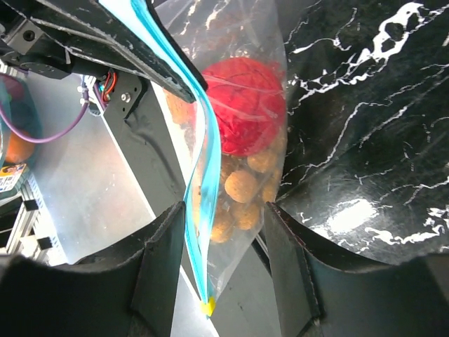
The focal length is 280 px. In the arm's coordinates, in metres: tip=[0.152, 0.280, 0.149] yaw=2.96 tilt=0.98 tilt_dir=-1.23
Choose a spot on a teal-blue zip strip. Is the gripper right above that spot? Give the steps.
Teal-blue zip strip: at (135, 15)
Going straight down, the gripper lands at: (224, 207)
Gap right in the picture ≈ 0.000 m
Gap up in the picture ≈ 0.080 m
Picture right, in the arm's axes = (cos(yaw), sin(yaw)) = (cos(2.96), sin(2.96)) = (-0.984, 0.181)
Picture up, in the arm's axes = (-sin(yaw), cos(yaw)) = (-0.181, -0.984)
Move = gap right × picture right + gap up × picture up = 0.000 × (-0.984, 0.181) + 0.080 × (-0.181, -0.984) = (-0.014, -0.079) m
New position = tip + move = (0.152, 0.280) + (-0.014, -0.079) = (0.138, 0.201) m
Distance to move = √((-0.014)² + (-0.079)²) = 0.080 m
Lined up (within 0.02 m)? 0.080 ≥ 0.02, so no
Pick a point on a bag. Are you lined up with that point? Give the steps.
Bag: at (231, 38)
Going straight down, the gripper lands at: (224, 207)
Gap right in the picture ≈ -0.087 m (as if seen from straight overhead; perspective puts the point's pixel right of the landing spot)
Gap up in the picture ≈ 0.153 m
Picture right, in the arm's axes = (cos(yaw), sin(yaw)) = (cos(2.96), sin(2.96)) = (-0.984, 0.181)
Picture up, in the arm's axes = (-sin(yaw), cos(yaw)) = (-0.181, -0.984)
Move = gap right × picture right + gap up × picture up = -0.087 × (-0.984, 0.181) + 0.153 × (-0.181, -0.984) = (0.058, -0.166) m
New position = tip + move = (0.152, 0.280) + (0.058, -0.166) = (0.210, 0.114) m
Distance to move = √(0.058² + (-0.166)²) = 0.176 m
Lined up (within 0.02 m)? 0.176 ≥ 0.02, so no
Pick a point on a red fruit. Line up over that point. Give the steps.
Red fruit: at (245, 94)
Going straight down, the gripper lands at: (224, 207)
Gap right in the picture ≈ -0.004 m
Gap up in the picture ≈ 0.065 m
Picture right, in the arm's axes = (cos(yaw), sin(yaw)) = (cos(2.96), sin(2.96)) = (-0.984, 0.181)
Picture up, in the arm's axes = (-sin(yaw), cos(yaw)) = (-0.181, -0.984)
Move = gap right × picture right + gap up × picture up = -0.004 × (-0.984, 0.181) + 0.065 × (-0.181, -0.984) = (-0.008, -0.065) m
New position = tip + move = (0.152, 0.280) + (-0.008, -0.065) = (0.144, 0.215) m
Distance to move = √((-0.008)² + (-0.065)²) = 0.065 m
Already lined up (within 0.02 m)? 0.065 ≥ 0.02, so no
